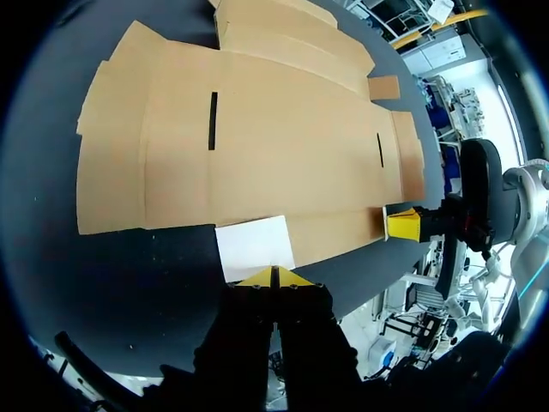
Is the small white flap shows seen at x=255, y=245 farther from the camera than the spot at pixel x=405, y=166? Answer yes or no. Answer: No.
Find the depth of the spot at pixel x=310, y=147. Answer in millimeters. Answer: About 140 mm.
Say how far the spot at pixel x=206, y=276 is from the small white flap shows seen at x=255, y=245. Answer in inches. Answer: About 1.5 in.
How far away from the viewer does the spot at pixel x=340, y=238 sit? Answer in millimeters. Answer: About 146 mm.
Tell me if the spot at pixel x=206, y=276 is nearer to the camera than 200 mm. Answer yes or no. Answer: Yes.
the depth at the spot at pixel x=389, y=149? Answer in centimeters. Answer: About 20.2 cm.
